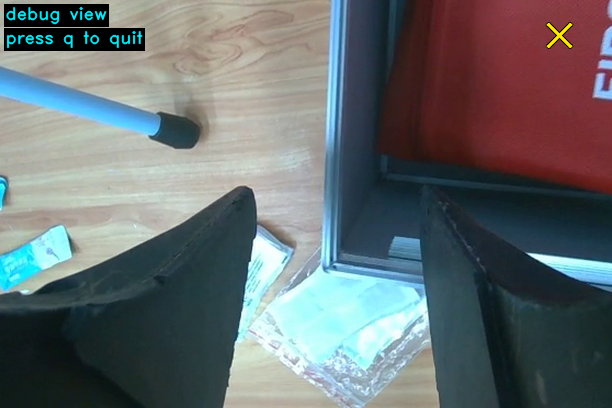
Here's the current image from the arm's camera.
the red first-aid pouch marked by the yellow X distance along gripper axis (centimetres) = 6.3
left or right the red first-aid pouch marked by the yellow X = right
